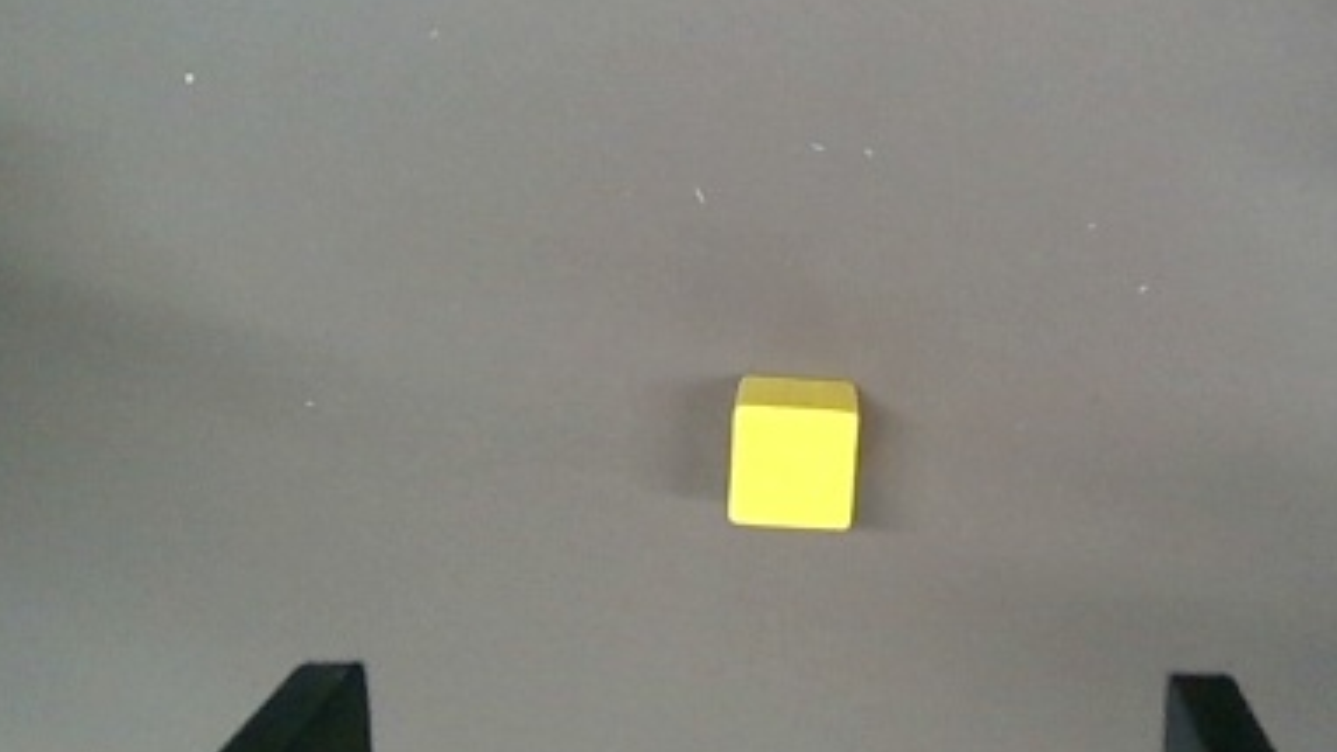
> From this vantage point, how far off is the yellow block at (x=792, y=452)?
Close to 541 millimetres.
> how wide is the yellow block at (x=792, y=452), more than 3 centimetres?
Yes.
